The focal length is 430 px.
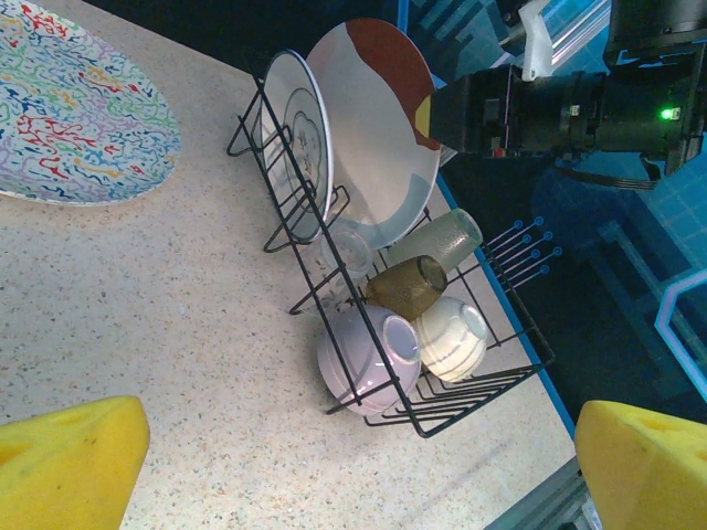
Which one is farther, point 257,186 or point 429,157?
point 257,186

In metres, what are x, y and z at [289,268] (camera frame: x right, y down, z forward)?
(-0.074, 0.005, 0.505)

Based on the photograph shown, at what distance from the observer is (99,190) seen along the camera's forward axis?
0.377 meters

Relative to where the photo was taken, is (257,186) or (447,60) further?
(447,60)

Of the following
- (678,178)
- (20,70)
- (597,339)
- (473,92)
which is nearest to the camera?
(473,92)

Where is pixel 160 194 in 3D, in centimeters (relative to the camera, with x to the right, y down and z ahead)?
(-19.6, -7.1, 43.7)

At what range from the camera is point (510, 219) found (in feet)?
3.005

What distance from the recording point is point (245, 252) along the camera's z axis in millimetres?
472

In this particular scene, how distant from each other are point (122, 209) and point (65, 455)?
0.378 metres

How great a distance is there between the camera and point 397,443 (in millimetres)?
469

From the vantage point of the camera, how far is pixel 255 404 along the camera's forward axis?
382mm

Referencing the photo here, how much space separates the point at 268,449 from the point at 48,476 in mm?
327

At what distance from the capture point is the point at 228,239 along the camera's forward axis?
1.526 ft

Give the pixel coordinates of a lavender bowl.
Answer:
(370, 358)

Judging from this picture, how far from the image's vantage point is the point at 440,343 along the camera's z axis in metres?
0.521

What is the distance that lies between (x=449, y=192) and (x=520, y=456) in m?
0.598

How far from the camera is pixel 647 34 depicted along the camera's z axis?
0.864ft

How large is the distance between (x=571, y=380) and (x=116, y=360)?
0.782 metres
